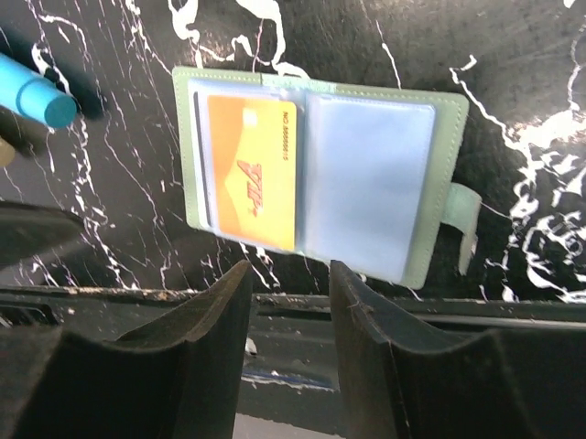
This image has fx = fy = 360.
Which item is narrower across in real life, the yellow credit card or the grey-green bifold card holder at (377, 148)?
the yellow credit card
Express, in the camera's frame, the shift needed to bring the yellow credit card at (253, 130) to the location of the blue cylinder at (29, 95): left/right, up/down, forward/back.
left by 15.1 cm; up by 3.4 cm; forward by 4.1 cm
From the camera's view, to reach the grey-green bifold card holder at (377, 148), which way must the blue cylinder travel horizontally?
right
